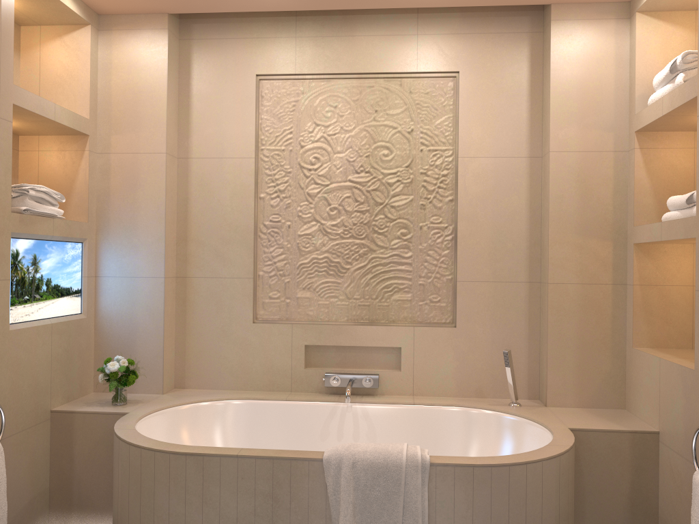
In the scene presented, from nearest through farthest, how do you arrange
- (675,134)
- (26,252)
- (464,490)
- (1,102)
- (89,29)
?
(464,490)
(1,102)
(26,252)
(675,134)
(89,29)

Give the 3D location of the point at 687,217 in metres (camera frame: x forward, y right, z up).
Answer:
(2.38, 1.33, 0.18)

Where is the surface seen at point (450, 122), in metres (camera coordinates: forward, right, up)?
(3.16, 0.53, 0.73)

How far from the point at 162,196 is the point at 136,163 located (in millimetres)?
220

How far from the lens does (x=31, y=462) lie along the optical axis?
2.62 m

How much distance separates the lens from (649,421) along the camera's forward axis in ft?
8.61

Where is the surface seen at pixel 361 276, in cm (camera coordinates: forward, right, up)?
(320, 6, -8)

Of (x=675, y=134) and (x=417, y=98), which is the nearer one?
(x=675, y=134)

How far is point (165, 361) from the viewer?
3.13 m

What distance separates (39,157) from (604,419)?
3.01 meters

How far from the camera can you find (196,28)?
3253 mm

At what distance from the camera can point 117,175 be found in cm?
313

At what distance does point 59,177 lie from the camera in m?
3.08

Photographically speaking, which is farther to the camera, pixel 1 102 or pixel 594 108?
pixel 594 108

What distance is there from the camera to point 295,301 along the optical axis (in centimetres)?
322

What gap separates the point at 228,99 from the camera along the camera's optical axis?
127 inches

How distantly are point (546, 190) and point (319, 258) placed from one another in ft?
3.95

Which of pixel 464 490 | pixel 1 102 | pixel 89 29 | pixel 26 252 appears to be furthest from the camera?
pixel 89 29

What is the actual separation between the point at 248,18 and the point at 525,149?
1.62 meters

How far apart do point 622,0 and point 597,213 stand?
1023 mm

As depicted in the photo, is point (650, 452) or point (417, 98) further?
point (417, 98)

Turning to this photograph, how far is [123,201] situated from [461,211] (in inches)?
68.7

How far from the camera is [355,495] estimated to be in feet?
6.76
